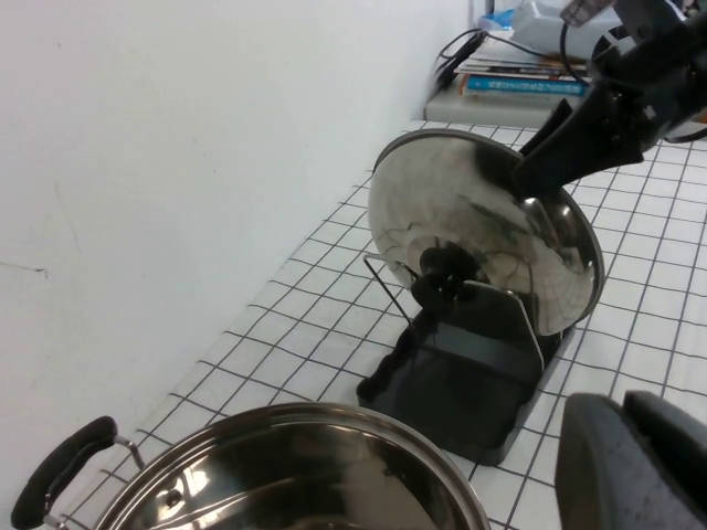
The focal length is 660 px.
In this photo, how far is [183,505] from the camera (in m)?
0.445

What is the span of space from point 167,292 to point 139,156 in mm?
140

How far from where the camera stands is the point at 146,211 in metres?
0.584

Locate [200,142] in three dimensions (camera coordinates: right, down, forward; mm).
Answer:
(-139, -123, 626)

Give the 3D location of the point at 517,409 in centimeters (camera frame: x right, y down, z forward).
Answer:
(15.0, 12.1, 59.7)

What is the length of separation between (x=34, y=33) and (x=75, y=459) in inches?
10.85

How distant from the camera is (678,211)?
85.2 centimetres

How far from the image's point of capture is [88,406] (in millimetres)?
583

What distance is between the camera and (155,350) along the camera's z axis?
2.108 ft

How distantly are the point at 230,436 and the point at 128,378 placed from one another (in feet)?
0.684

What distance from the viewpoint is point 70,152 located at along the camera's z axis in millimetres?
493

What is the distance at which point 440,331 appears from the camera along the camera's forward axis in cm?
70.8

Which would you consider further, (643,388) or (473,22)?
(473,22)

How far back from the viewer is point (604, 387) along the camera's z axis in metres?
0.622

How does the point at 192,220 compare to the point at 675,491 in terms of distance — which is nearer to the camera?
the point at 675,491

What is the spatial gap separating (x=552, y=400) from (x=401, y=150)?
27.2 centimetres
